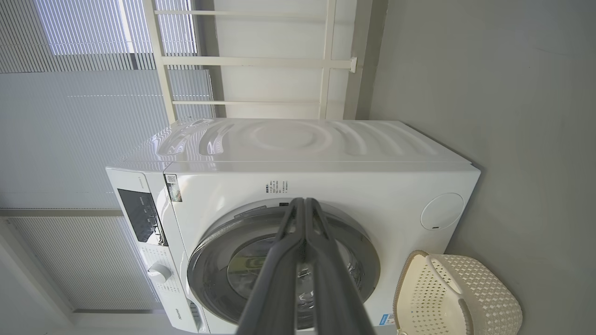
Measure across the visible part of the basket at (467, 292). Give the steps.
True size ≈ 26.4 cm
Opposite edges: (396, 292), (510, 292)
Apparent size = 510 − 396 = 114 px
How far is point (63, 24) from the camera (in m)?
0.98
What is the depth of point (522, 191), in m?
0.41
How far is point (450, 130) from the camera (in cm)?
61.1
